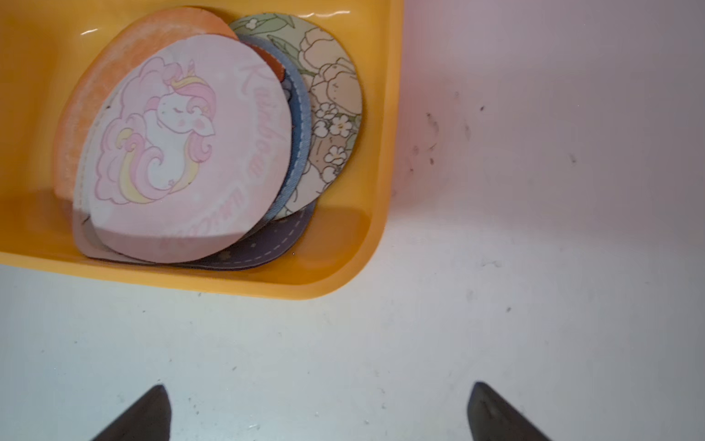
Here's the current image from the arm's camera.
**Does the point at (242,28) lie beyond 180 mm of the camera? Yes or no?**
yes

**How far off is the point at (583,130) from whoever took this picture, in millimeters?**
roughly 246 mm

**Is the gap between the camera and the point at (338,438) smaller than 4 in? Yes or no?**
no

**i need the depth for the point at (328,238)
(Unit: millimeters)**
roughly 243 mm

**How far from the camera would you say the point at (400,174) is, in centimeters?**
roughly 25.2 cm

